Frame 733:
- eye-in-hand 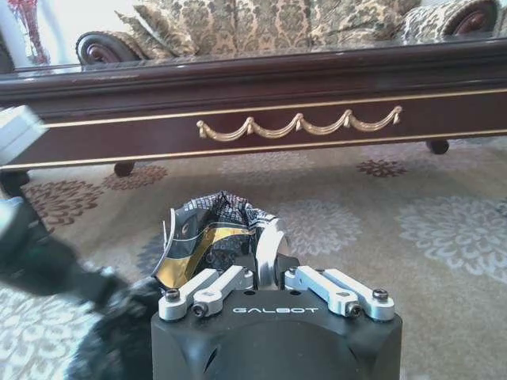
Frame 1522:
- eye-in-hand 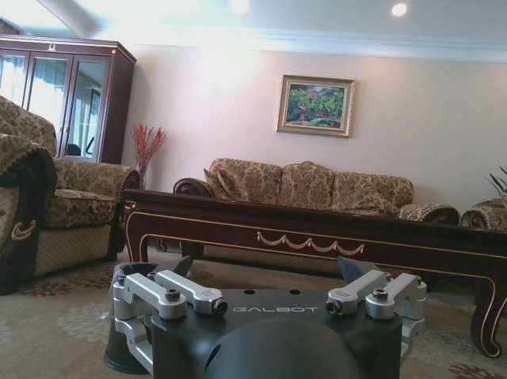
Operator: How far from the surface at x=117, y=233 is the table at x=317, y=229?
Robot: 143.5 cm
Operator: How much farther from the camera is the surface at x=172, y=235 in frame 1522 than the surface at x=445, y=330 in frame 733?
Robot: 78.7 cm
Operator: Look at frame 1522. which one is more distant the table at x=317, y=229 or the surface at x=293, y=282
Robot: The surface at x=293, y=282
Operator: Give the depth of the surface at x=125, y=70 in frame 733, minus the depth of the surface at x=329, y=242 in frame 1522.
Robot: -69.2 cm
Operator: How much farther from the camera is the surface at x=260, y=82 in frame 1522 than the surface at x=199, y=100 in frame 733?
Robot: 285.3 cm
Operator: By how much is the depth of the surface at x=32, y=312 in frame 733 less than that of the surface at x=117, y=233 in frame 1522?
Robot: 137.3 cm
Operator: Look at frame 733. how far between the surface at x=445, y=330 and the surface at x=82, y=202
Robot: 127.7 cm
